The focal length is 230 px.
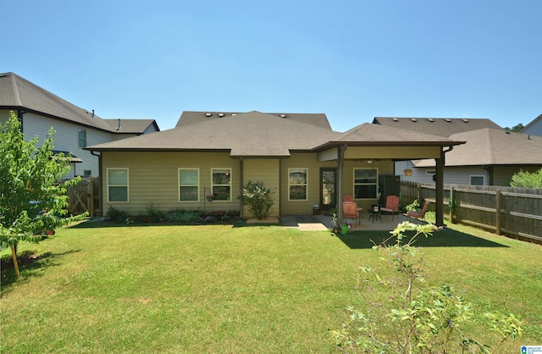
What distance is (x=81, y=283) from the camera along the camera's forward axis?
15.0 ft

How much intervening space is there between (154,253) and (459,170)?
655 inches

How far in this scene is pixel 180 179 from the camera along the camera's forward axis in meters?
11.3

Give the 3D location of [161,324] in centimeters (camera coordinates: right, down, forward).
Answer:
(-155, 209, 327)

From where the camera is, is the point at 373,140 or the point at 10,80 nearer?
the point at 373,140

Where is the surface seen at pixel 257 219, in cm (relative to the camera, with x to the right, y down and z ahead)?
(-64, 195, 1053)

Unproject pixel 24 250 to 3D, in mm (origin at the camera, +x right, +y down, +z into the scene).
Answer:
(-6960, 2072, 6535)

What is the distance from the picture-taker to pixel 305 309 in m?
3.61

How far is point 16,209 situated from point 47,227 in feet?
2.53

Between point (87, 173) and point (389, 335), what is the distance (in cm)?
2283

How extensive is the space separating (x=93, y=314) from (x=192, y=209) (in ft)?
25.4

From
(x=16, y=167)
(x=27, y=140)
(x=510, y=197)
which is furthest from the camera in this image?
(x=27, y=140)

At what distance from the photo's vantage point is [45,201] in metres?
5.72

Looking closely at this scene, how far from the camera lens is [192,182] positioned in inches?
446

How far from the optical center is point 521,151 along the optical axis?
1305 centimetres

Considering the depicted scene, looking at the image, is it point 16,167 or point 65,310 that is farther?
point 16,167

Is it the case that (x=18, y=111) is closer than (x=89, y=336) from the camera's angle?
No

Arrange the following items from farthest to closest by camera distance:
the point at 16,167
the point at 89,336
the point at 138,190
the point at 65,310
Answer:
the point at 138,190 > the point at 16,167 > the point at 65,310 > the point at 89,336

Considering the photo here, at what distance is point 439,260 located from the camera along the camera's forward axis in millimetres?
5672

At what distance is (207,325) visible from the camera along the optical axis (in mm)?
3236

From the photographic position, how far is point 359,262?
5.53m

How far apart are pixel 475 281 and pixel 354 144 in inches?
193

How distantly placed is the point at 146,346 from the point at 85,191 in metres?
11.7
